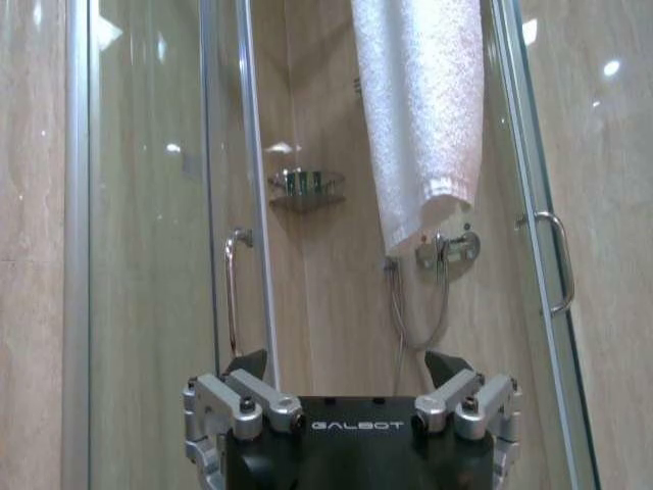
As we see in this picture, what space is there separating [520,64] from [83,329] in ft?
3.121

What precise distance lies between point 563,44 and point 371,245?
2.442 feet

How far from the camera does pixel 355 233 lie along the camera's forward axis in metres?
1.281

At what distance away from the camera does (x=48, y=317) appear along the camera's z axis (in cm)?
61.8

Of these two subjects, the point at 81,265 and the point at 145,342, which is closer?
the point at 145,342

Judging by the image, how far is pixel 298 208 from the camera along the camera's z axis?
1364 millimetres

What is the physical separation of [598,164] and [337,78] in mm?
926

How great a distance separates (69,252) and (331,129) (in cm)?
97.1

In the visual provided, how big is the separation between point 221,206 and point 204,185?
0.037 m

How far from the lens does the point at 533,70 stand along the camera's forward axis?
1.008m

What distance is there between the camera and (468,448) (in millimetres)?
116

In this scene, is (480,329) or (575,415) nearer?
(575,415)

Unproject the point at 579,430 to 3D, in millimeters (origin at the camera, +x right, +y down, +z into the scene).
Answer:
(454, 247, 599)

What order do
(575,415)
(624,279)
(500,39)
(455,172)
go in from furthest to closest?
(624,279) → (500,39) → (575,415) → (455,172)

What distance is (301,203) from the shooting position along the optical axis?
133.6 centimetres

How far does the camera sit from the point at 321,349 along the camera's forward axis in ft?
4.277

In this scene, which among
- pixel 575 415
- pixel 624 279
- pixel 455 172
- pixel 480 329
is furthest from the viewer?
pixel 480 329

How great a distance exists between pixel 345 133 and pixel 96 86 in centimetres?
85.2

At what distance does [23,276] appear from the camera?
0.597m

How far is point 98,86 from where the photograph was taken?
705 mm

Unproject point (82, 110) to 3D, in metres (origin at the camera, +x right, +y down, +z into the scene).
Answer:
(-0.518, -0.217, 0.687)

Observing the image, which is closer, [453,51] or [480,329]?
[453,51]

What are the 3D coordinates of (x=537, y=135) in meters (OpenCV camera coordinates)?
(0.409, -0.169, 0.651)
